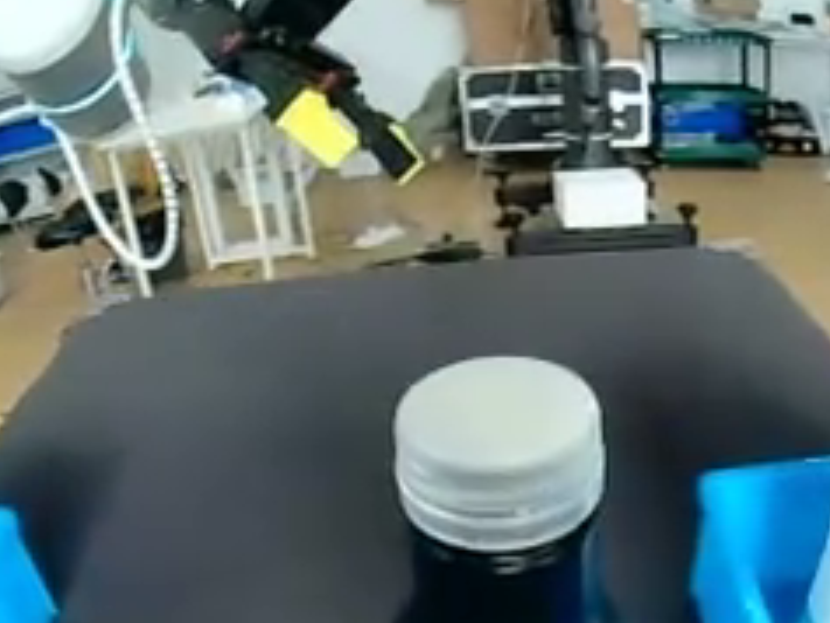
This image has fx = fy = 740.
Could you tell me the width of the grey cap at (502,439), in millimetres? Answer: About 38 millimetres
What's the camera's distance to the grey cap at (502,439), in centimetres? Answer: About 13.2 centimetres
